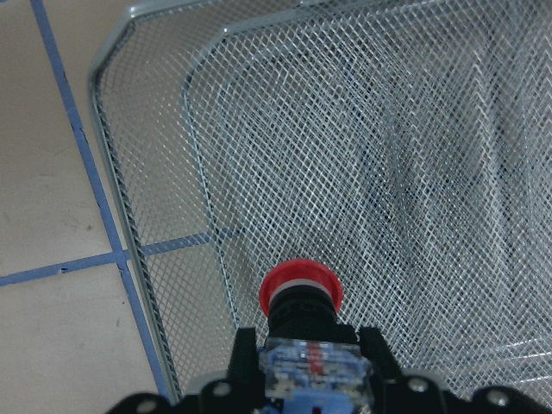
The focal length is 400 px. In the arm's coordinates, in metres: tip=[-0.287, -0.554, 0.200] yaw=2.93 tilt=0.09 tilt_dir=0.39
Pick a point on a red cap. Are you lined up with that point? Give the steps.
Red cap: pixel (305, 271)
Where the gripper would land: (307, 256)
Gap right in the image ≈ -0.001 m
Gap up in the image ≈ 0.022 m (measured parallel to the ground, though from here the point appears below the landing spot)
Image right, in the arm's axes = (cos(yaw), sin(yaw)) = (cos(2.93), sin(2.93)) = (-0.978, 0.210)
Image up, in the arm's axes = (-sin(yaw), cos(yaw)) = (-0.210, -0.978)
Move = gap right · image right + gap up · image up = -0.001 · (-0.978, 0.210) + 0.022 · (-0.210, -0.978) = (-0.004, -0.022) m
Target = tip + move = (-0.287, -0.554) + (-0.004, -0.022) = (-0.291, -0.576) m
Length of the move = √((-0.004)² + (-0.022)²) = 0.022 m
Lined up (within 0.02 m)? 0.022 ≥ 0.02, so no
